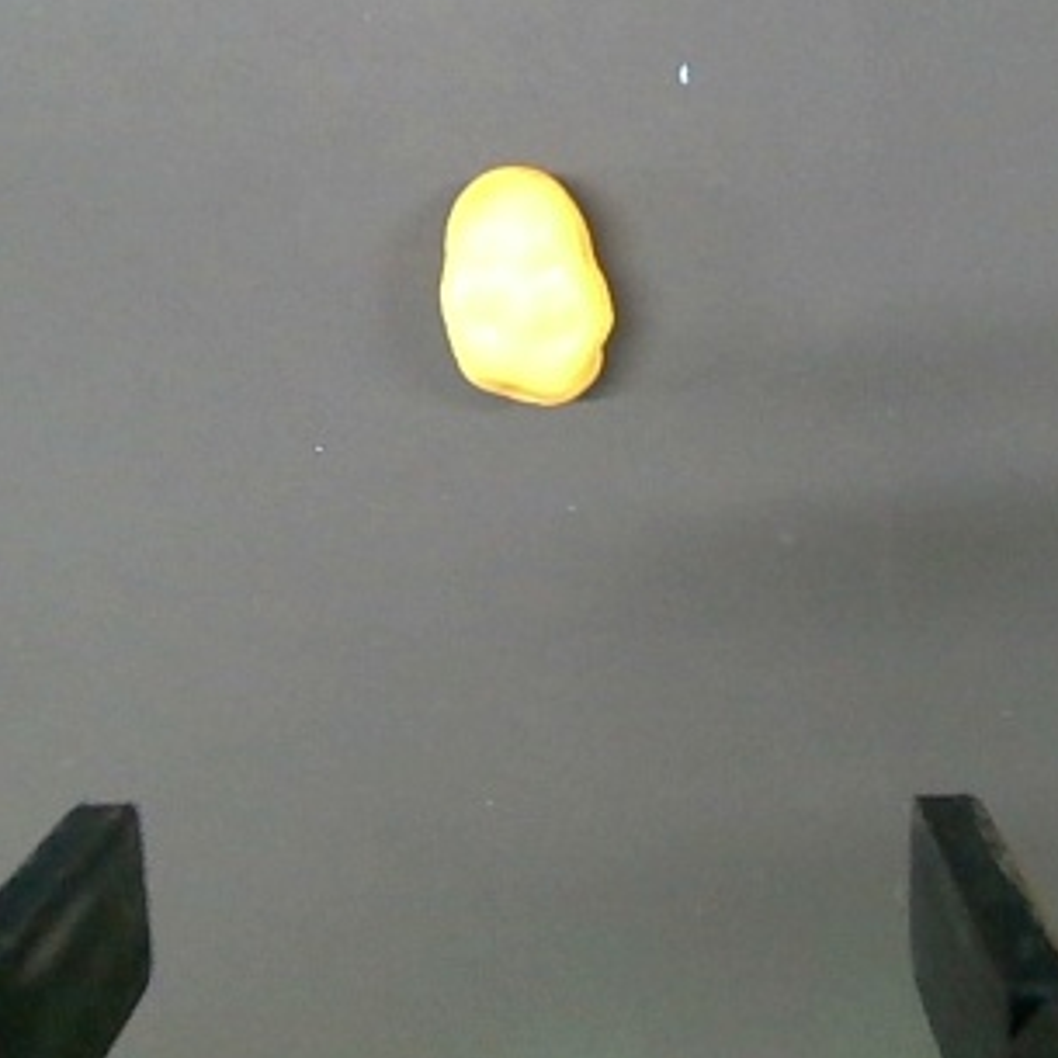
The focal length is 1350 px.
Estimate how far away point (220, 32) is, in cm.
53.2
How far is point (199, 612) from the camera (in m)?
0.59
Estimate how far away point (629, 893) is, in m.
0.62
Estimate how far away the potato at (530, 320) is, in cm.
52.7
